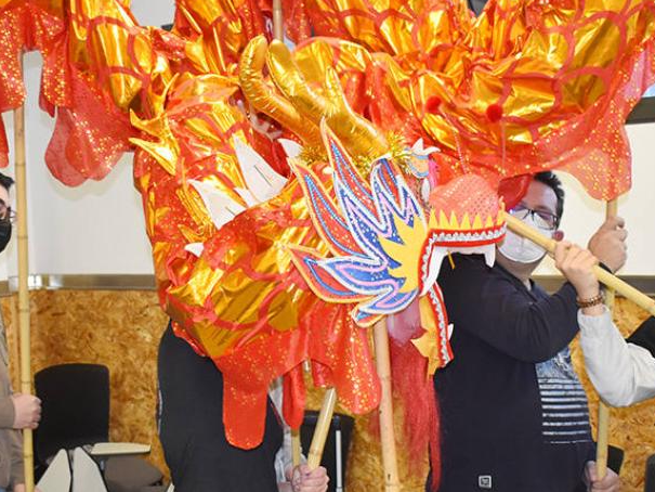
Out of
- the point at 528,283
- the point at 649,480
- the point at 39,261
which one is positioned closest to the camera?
the point at 528,283

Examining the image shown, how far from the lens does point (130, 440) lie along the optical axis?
19.0 ft

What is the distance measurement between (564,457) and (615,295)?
4.66 ft

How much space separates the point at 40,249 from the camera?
20.3 ft

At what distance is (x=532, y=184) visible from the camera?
2.80 m

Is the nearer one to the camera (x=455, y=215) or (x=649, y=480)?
(x=455, y=215)

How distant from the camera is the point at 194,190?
6.61 ft

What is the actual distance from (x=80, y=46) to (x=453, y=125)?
659mm

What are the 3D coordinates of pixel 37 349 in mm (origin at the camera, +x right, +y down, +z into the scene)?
(-1360, 484, 6129)

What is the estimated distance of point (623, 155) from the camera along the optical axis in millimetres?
2075

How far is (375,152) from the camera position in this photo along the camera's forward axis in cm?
198

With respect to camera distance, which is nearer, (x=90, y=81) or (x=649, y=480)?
(x=90, y=81)

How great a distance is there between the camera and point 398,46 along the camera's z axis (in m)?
2.11

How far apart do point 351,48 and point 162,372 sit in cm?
79

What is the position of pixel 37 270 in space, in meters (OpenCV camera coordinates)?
(-1.36, 0.11, 6.16)

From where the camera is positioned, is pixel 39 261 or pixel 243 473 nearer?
pixel 243 473

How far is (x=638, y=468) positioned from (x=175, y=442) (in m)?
2.30

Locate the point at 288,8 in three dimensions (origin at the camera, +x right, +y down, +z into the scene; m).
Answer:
(-0.07, -0.40, 2.24)

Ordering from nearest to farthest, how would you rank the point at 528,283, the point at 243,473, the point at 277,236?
the point at 277,236 → the point at 243,473 → the point at 528,283

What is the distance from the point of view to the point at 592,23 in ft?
6.27

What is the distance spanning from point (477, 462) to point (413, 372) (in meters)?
0.65

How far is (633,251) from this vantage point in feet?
14.2

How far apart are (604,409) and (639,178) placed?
1401 millimetres
